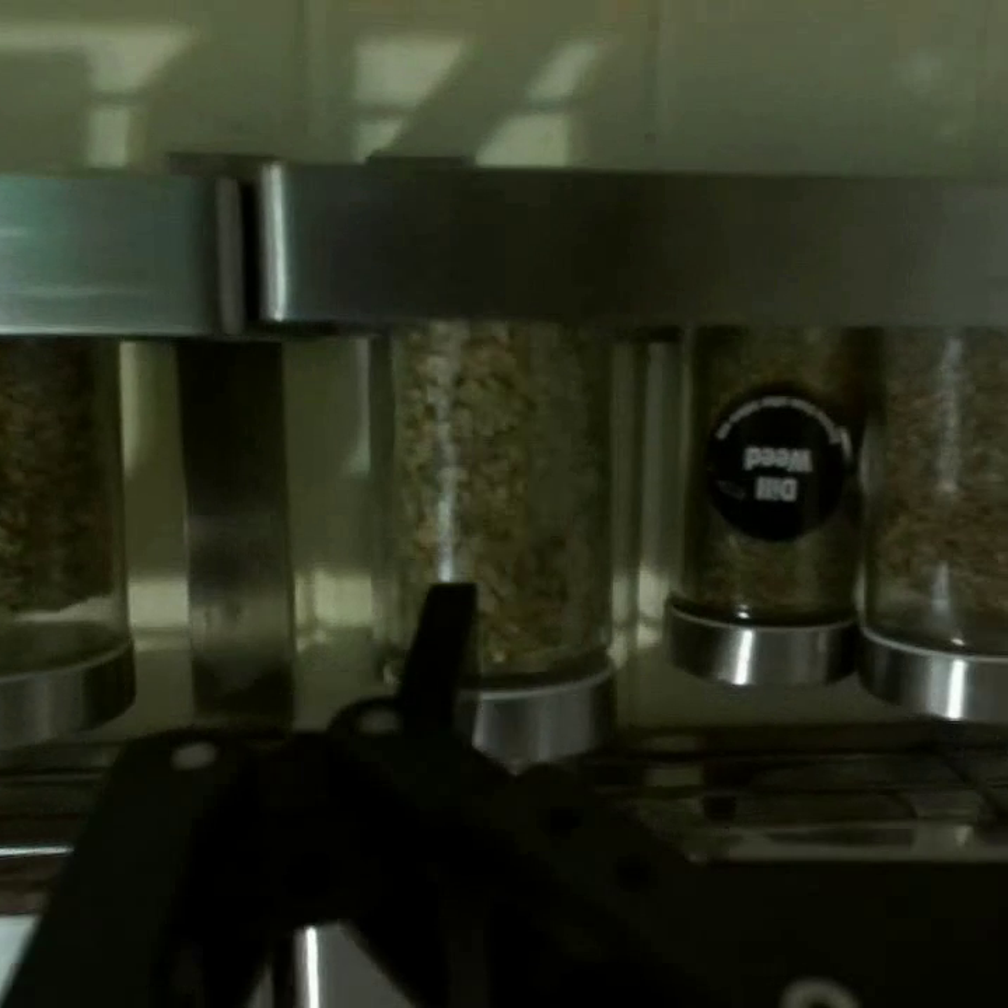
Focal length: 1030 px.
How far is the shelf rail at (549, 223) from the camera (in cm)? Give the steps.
Physical span ~ 2.3 cm
Edge pixels: (549, 171), (550, 319)
Apparent span = sqrt((550 - 549)**2 + (319 - 171)**2) = 148 px
Distance = focal length * physical span / apparent span = 1030 * 2.3 / 148 = 16.0 cm
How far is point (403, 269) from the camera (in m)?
0.161
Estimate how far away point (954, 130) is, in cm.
24.8
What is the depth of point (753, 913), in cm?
7.8
